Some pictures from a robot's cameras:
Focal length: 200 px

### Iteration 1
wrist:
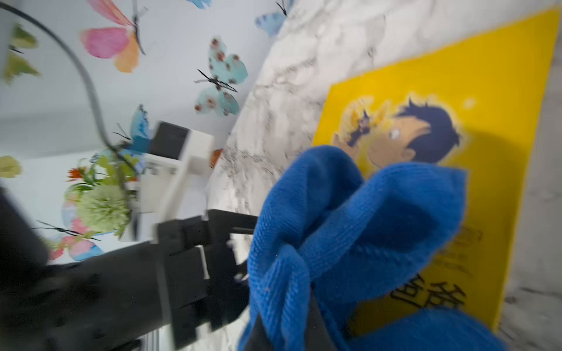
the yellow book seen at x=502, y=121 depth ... 3.9 inches.
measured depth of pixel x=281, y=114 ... 11.5 inches.
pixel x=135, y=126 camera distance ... 15.6 inches.

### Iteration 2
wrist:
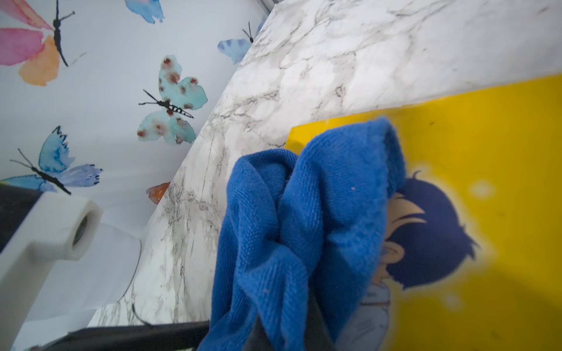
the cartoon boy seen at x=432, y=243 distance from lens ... 3.1 inches.
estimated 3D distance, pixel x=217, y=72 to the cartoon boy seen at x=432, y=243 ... 17.0 inches.
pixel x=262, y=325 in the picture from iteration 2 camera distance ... 2.6 inches.
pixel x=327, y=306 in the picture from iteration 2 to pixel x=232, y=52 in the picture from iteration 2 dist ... 17.5 inches.
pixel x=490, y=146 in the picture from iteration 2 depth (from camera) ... 3.0 inches.
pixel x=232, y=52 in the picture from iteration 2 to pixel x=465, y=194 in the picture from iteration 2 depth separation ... 12.8 inches.
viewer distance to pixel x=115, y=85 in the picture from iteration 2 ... 12.7 inches.
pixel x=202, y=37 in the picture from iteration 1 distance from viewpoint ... 15.4 inches.
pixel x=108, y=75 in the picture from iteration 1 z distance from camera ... 13.8 inches.
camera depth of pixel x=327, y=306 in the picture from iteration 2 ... 3.2 inches.
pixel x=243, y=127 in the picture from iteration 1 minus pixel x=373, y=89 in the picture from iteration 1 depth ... 8.7 inches.
